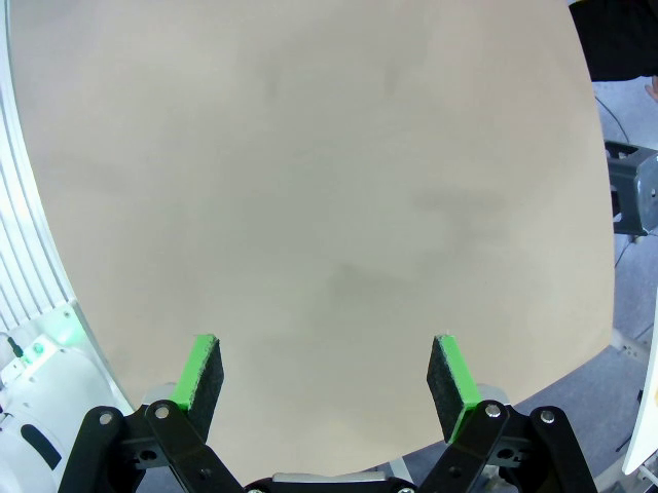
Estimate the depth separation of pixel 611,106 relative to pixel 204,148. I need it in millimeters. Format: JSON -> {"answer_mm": 993}
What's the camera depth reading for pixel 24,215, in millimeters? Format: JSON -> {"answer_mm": 387}
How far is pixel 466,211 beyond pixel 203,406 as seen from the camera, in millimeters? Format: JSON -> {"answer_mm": 227}
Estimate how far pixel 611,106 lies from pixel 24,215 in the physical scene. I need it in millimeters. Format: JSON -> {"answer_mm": 2050}
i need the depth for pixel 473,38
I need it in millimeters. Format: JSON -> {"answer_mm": 293}
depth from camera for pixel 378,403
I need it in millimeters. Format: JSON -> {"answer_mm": 364}
